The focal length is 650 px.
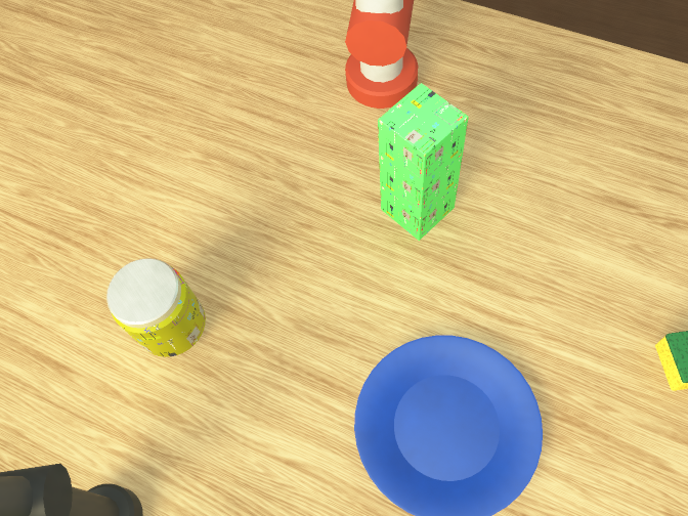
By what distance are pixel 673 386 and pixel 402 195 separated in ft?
1.266

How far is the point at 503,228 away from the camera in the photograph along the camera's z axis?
0.863 metres

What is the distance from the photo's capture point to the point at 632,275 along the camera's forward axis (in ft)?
2.691

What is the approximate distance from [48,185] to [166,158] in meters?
0.174

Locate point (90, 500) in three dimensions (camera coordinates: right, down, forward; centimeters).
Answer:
(-24.9, 23.8, 64.1)

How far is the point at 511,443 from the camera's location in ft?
2.397

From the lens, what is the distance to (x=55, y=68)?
1051mm

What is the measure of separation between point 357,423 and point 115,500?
10.93 inches

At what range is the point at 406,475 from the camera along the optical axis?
0.724 meters

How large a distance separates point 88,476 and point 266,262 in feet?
1.093

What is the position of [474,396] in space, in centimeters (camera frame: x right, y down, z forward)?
(15.4, 16.3, 76.2)

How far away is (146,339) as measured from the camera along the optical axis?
751 mm

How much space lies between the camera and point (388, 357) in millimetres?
777

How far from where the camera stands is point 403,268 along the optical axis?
0.848 metres

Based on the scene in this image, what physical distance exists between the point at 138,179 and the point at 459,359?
0.521 meters

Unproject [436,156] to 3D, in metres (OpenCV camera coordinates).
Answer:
(0.102, -0.113, 0.716)

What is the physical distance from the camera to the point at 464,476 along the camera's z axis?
28.48 inches
